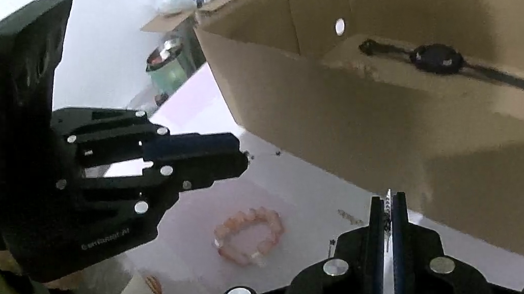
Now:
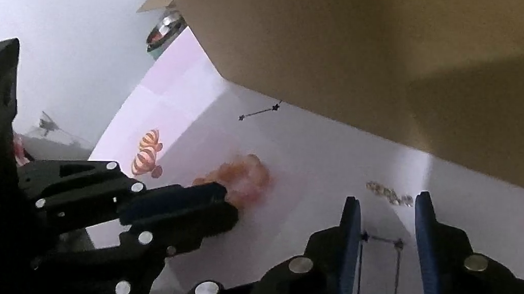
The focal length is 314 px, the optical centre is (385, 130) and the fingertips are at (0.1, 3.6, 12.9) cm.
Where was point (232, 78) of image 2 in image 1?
[246, 127]
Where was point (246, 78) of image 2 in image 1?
[257, 128]
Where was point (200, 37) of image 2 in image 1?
[224, 91]
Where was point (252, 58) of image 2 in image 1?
[264, 115]
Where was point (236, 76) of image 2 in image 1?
[249, 126]
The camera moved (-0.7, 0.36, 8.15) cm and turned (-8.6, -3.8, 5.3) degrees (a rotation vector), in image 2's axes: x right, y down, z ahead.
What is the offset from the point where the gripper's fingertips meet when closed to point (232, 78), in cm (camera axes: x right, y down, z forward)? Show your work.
Match in image 1: (246, 127)
Lens distortion: noticeable, but triangulation still works here
With the camera's turn undone = (246, 127) rotated by (8.6, 3.8, -5.3) degrees = (267, 92)
Disparity in x = 267 − 232 = 35 px
Pixels from centre = 267 − 385 = -118 px
Depth = (focal length × move right − pixels from centre × move ahead) ÷ disparity = (314 × (-0.7) − (-118) × 8.15) ÷ 35 = (-219.8 − (-961.7)) ÷ 35 = 741.9 ÷ 35 = 21.2 cm
Right of the camera ≈ -11.4 cm
Down from the camera ≈ -3.9 cm
Offset = (right, down, depth) − fingertips = (-11.4, -3.9, 21.2) − (0.1, 3.6, 12.9) = (-11.5, -7.5, 8.3) cm
Would the fingertips close on that exact spot? no
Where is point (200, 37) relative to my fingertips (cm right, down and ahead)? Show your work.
Match in image 1: (224, 91)
Lens distortion: too large to triangulate
Depth ≈ 17.9 cm
Right of the camera ≈ -12.5 cm
Down from the camera ≈ -6.3 cm
Offset = (right, down, depth) − fingertips = (-12.5, -6.3, 17.9) − (0.1, 3.6, 12.9) = (-12.6, -9.9, 5.0) cm
Would the fingertips close on that exact spot? no
